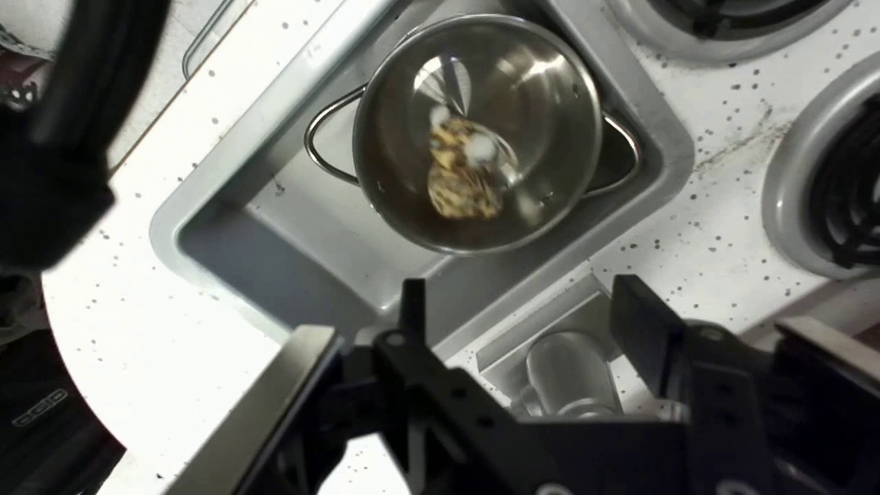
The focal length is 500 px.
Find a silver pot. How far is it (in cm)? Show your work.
Location: (484, 64)
Edges: (382, 216), (573, 51)
Apparent span = √((573 − 382)² + (216 − 51)²) = 252 px
Physical span ≈ 12.1 cm
Distance from the camera = focal length × physical span ÷ apparent span = 500 × 12.1 ÷ 252 = 24.0 cm
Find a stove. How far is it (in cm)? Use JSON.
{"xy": [823, 172], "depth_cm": 25.8}
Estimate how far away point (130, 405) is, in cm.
33.1
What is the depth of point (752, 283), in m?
0.301
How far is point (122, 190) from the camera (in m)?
0.245
